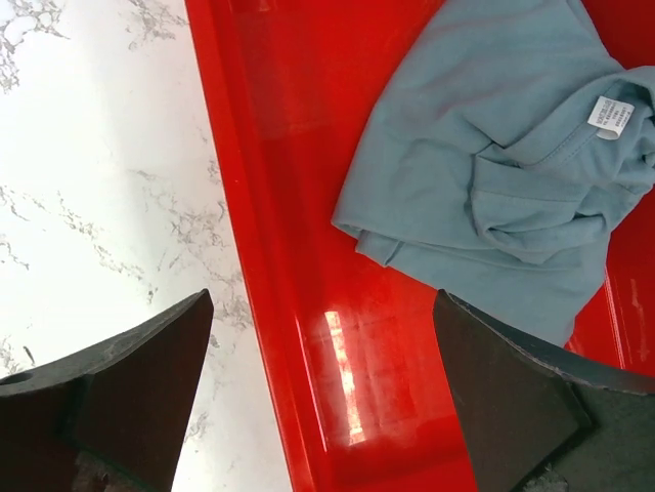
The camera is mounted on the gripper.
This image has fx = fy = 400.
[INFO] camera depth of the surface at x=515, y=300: 30 cm
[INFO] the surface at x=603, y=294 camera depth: 32 cm
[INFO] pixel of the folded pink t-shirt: can't see any folded pink t-shirt
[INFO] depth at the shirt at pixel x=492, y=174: 27 cm
